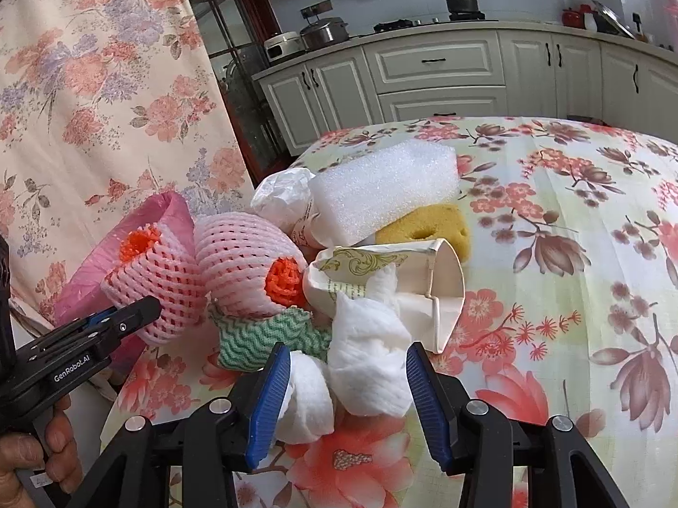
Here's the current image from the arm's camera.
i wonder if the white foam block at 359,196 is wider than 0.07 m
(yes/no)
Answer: No
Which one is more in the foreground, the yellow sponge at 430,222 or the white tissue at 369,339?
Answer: The white tissue is the nearer one.
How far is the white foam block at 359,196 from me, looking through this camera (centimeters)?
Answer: Roughly 19.1 cm from the viewpoint.
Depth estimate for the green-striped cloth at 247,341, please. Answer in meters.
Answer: It's roughly 0.182 m from the lens.
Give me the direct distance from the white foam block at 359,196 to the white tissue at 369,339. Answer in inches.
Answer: They're about 3.8 in apart.
